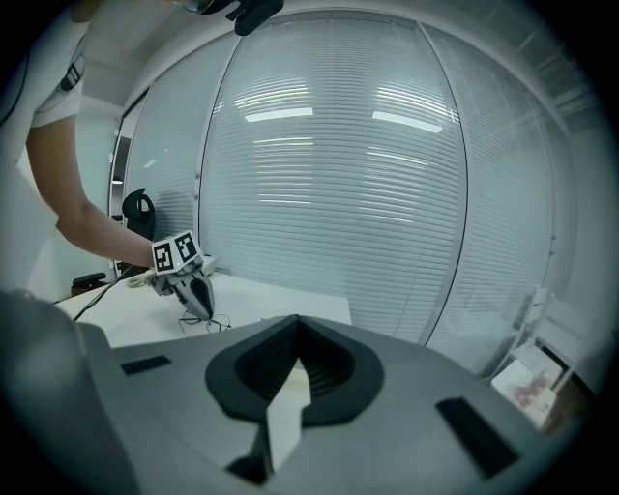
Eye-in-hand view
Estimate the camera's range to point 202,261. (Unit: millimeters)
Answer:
approximately 289 mm
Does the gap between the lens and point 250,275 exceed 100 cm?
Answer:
no
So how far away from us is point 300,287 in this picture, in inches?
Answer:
approximately 21.5 in
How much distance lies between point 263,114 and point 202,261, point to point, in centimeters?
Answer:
approximately 58.5 cm
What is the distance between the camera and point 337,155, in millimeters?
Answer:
approximately 439 mm
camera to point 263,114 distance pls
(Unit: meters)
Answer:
approximately 0.451 m
